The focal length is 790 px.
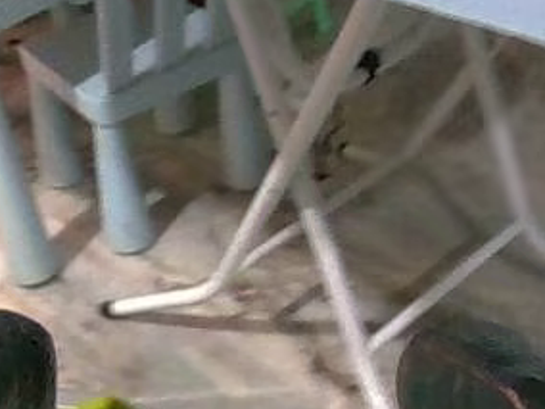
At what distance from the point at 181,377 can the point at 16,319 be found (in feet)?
3.27

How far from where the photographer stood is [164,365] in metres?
1.07

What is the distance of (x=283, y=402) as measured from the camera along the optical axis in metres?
1.02

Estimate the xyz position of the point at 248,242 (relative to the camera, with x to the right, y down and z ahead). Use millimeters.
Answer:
(-28, 45, 908)

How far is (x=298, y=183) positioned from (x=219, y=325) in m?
0.37

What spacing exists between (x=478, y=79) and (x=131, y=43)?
0.45 m

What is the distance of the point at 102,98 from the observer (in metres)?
1.10

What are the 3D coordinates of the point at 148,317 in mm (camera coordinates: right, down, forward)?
(-184, 168, 1148)

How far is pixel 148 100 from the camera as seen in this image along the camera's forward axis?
45.20 inches

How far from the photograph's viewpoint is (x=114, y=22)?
1042 mm

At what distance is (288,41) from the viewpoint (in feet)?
2.97

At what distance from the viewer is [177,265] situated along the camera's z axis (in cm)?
123.5

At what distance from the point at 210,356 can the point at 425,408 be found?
1.01m

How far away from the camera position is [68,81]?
115.0cm

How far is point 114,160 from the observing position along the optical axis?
1176 millimetres

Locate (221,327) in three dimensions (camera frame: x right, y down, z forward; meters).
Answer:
(-0.074, 0.179, 1.131)
